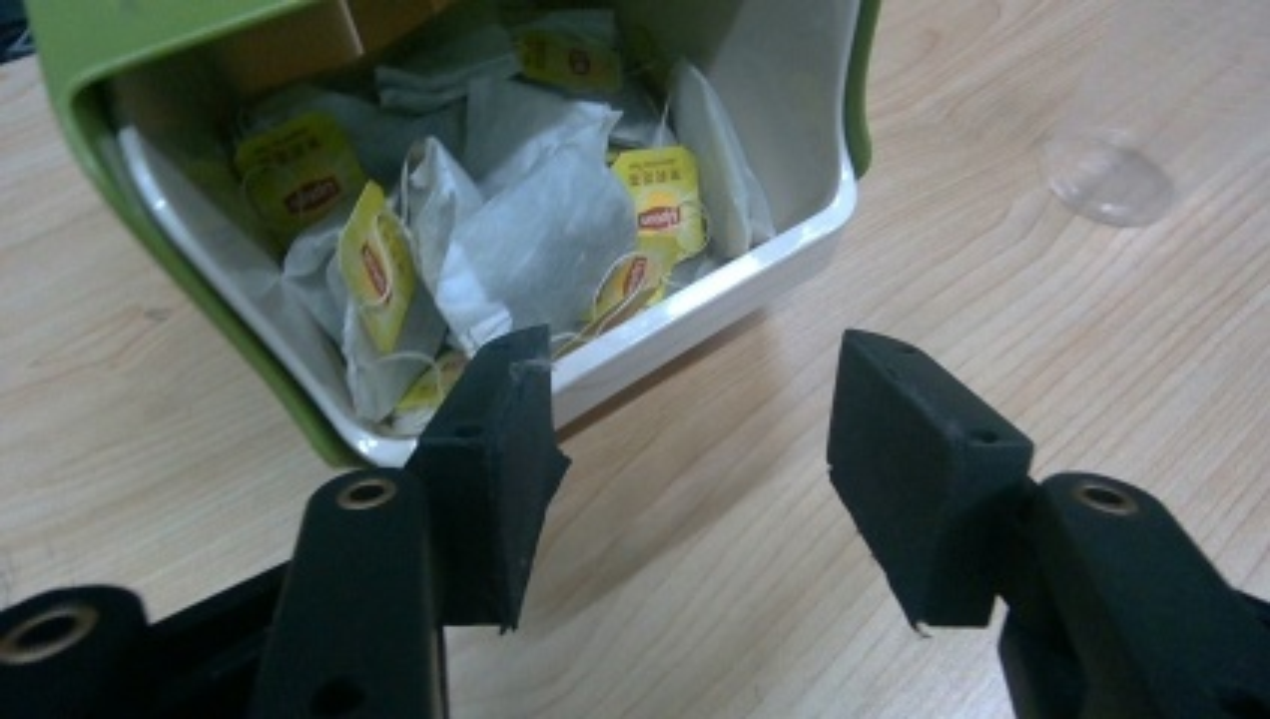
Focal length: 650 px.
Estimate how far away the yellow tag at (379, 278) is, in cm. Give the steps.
Physical size ≈ 3.2 cm
Endpoints: (360, 194), (394, 343)
Size in the image = √((394 - 360)² + (343 - 194)²) = 153 px
Depth = focal length × physical size / size in the image = 650 × 3.2 / 153 = 13.6 cm
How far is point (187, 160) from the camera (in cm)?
11.7
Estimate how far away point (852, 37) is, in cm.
13.8
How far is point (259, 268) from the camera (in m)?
0.135
